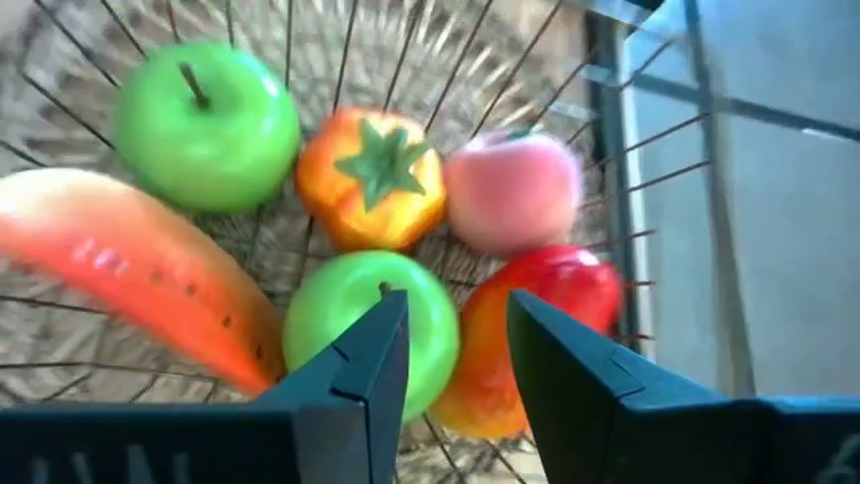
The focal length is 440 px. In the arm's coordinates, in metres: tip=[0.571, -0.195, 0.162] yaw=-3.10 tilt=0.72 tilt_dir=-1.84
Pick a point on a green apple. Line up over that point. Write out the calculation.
Green apple: at (207, 118)
Where the gripper would land: (373, 359)
Gap right in the picture ≈ -0.086 m
Gap up in the picture ≈ 0.094 m
Picture right, in the arm's axes = (cos(yaw), sin(yaw)) = (cos(-3.10), sin(-3.10)) = (-0.999, -0.042)
Picture up, in the arm's axes = (-sin(yaw), cos(yaw)) = (0.042, -0.999)
Move = gap right × picture right + gap up × picture up = -0.086 × (-0.999, -0.042) + 0.094 × (0.042, -0.999) = (0.090, -0.090) m
Target = tip + move = (0.571, -0.195) + (0.090, -0.090) = (0.661, -0.285) m
Length of the move = √(0.090² + (-0.090)²) = 0.127 m
Lined up already (within 0.02 m)? 0.127 ≥ 0.02, so no
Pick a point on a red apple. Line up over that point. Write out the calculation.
Red apple: at (515, 170)
Where the gripper would land: (373, 359)
Gap right in the picture ≈ 0.051 m
Gap up in the picture ≈ 0.083 m
Picture right, in the arm's axes = (cos(yaw), sin(yaw)) = (cos(-3.10), sin(-3.10)) = (-0.999, -0.042)
Picture up, in the arm's axes = (-sin(yaw), cos(yaw)) = (0.042, -0.999)
Move = gap right × picture right + gap up × picture up = 0.051 × (-0.999, -0.042) + 0.083 × (0.042, -0.999) = (-0.047, -0.085) m
Target = tip + move = (0.571, -0.195) + (-0.047, -0.085) = (0.524, -0.280) m
Length of the move = √((-0.047)² + (-0.085)²) = 0.097 m
Lined up already (within 0.02 m)? 0.097 ≥ 0.02, so no
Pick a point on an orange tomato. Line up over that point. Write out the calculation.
Orange tomato: at (347, 159)
Where the gripper would land: (373, 359)
Gap right in the picture ≈ -0.027 m
Gap up in the picture ≈ 0.083 m
Picture right, in the arm's axes = (cos(yaw), sin(yaw)) = (cos(-3.10), sin(-3.10)) = (-0.999, -0.042)
Picture up, in the arm's axes = (-sin(yaw), cos(yaw)) = (0.042, -0.999)
Move = gap right × picture right + gap up × picture up = -0.027 × (-0.999, -0.042) + 0.083 × (0.042, -0.999) = (0.030, -0.082) m
Target = tip + move = (0.571, -0.195) + (0.030, -0.082) = (0.601, -0.277) m
Length of the move = √(0.030² + (-0.082)²) = 0.087 m
Lined up already (within 0.02 m)? 0.087 ≥ 0.02, so no
